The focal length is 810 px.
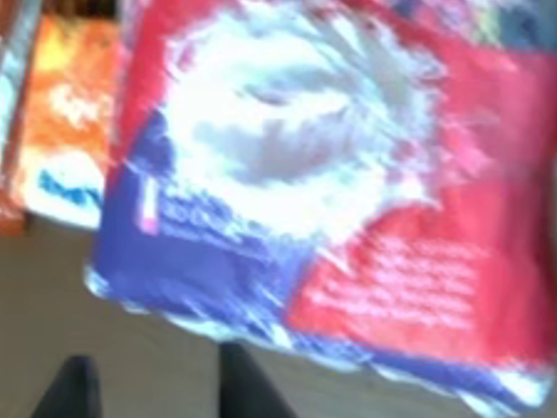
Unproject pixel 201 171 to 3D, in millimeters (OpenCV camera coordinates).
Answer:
(-22, -10, 221)

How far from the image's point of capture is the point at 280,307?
215mm

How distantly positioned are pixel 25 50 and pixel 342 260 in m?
0.157

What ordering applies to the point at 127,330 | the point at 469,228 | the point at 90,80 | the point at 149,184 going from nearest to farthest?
1. the point at 469,228
2. the point at 149,184
3. the point at 90,80
4. the point at 127,330

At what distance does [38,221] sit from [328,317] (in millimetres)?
153

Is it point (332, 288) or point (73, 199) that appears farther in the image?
point (73, 199)

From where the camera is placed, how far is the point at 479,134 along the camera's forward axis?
197mm

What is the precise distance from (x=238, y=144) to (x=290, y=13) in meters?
0.037

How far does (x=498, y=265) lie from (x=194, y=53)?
9.4 centimetres

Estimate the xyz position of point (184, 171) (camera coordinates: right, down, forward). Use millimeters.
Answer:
(-27, -10, 224)

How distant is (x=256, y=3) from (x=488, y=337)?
99 mm

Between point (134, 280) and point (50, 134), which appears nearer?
point (134, 280)

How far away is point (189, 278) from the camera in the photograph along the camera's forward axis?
8.97 inches

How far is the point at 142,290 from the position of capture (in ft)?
0.777

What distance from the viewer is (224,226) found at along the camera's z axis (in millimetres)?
218

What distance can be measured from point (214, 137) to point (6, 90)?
0.117 metres

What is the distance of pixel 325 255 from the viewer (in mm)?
207

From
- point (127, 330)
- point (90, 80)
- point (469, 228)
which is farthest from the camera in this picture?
point (127, 330)

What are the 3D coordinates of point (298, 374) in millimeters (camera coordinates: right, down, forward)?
(5, 53, 273)

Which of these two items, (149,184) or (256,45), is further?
(149,184)

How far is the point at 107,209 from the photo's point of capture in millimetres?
242

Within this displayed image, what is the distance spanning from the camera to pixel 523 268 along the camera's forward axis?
19.8cm

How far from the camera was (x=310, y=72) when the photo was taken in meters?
0.202
